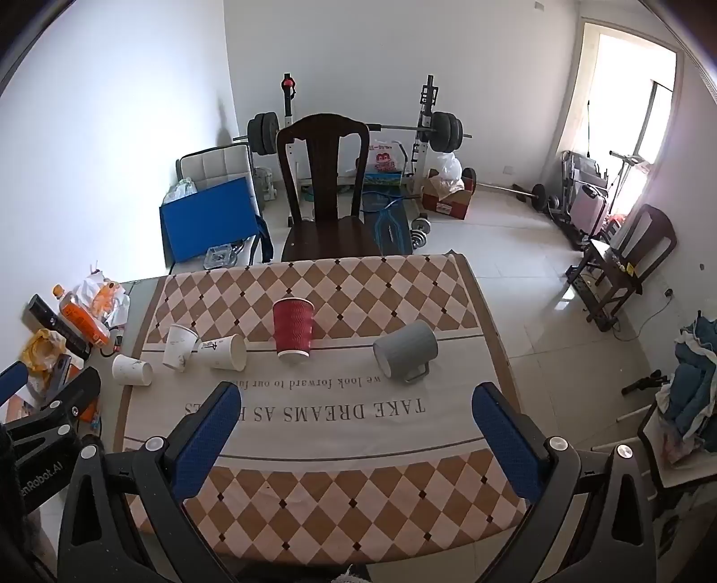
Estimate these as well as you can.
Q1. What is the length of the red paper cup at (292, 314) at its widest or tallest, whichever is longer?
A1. 12.9 cm

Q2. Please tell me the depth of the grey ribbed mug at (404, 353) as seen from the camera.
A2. 48.8 cm

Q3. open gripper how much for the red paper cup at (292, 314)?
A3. 7.5 cm

